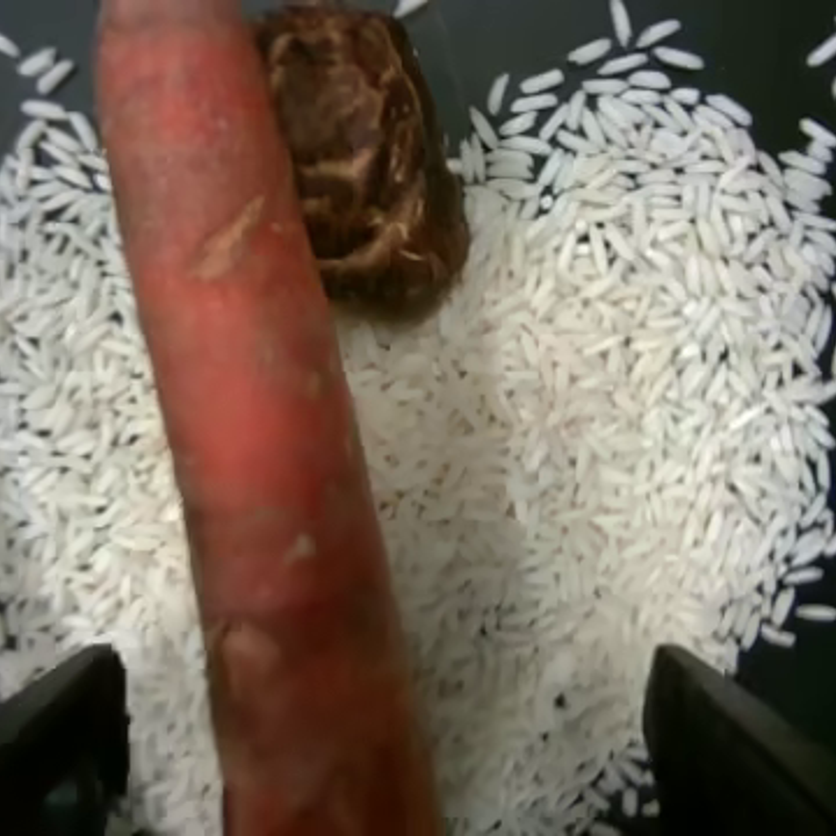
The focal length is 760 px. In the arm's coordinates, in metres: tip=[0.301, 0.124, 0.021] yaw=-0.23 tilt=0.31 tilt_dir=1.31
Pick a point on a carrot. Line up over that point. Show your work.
Carrot: at (326, 765)
Where the gripper would land: (383, 687)
Gap right in the image ≈ -0.007 m
Gap up in the image ≈ -0.006 m
Image right, in the arm's axes = (cos(yaw), sin(yaw)) = (cos(-0.23), sin(-0.23)) = (0.974, -0.228)
Image up, in the arm's axes = (-sin(yaw), cos(yaw)) = (0.228, 0.974)
Move = gap right × image right + gap up × image up = -0.007 × (0.974, -0.228) + (-0.006) × (0.228, 0.974) = (-0.008, -0.004) m
New position = tip + move = (0.301, 0.124) + (-0.008, -0.004) = (0.293, 0.120) m
Length of the move = √((-0.008)² + (-0.004)²) = 0.009 m
Lined up to begin with (within 0.02 m)? 0.009 < 0.02, so yes
